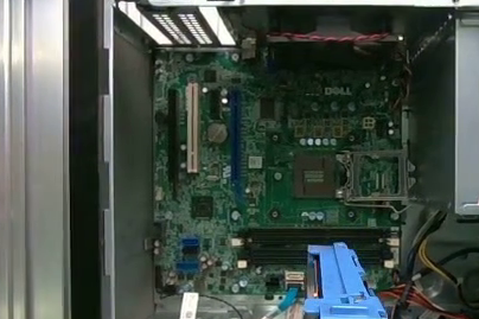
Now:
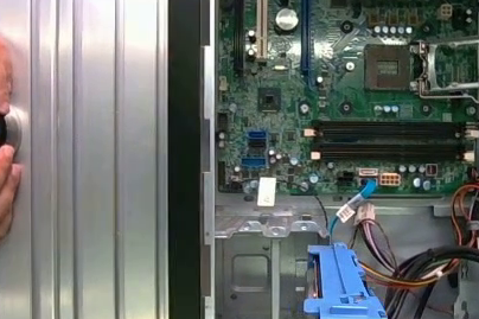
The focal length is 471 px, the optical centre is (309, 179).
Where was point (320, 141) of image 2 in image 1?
[250, 247]
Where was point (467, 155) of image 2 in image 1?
[387, 263]
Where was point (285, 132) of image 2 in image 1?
[217, 237]
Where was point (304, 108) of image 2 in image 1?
[235, 215]
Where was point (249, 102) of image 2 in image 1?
[183, 210]
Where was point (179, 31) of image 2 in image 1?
[79, 199]
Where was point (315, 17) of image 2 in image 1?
[245, 128]
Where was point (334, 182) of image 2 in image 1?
[264, 284]
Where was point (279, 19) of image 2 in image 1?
[210, 132]
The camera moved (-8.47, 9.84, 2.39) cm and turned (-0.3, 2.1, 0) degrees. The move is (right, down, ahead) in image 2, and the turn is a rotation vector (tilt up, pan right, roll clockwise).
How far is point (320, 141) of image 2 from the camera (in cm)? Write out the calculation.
In image 1: (250, 247)
Lens distortion: small
Corrected for the turn = (250, 247) rotated by (0.3, -2.1, 0) degrees = (232, 245)
Parallax in y = 245 - 141 = 104 px
Pixels from centre = 245 - 179 = 66 px
Depth = (focal length × move down - pixels from centre × move ahead) / parallax = (471 × 9.84 - 66 × 2.39) / 104 = (4634.64 - 157.74) / 104 = 4476.9 / 104 = 43.0 cm
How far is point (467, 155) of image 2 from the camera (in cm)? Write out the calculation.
In image 1: (387, 263)
Lens distortion: small
Corrected for the turn = (387, 263) rotated by (0.3, -2.1, 0) degrees = (369, 260)
Parallax in y = 260 - 155 = 105 px
Pixels from centre = 260 - 179 = 81 px
Depth = (focal length × move down - pixels from centre × move ahead) / parallax = (471 × 9.84 - 81 × 2.39) / 105 = (4634.64 - 193.59) / 105 = 4441.05 / 105 = 42.3 cm
